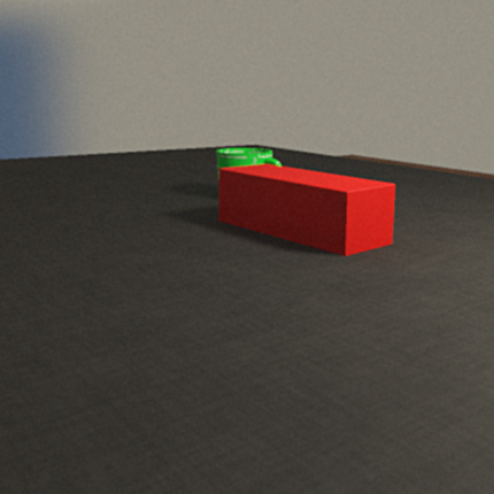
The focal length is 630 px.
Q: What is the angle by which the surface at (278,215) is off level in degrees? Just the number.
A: 90
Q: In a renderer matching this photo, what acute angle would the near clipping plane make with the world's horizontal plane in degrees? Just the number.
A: 75
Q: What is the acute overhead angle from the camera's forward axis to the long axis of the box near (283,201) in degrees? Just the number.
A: 39
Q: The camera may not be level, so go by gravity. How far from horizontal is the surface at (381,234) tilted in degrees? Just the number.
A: 90
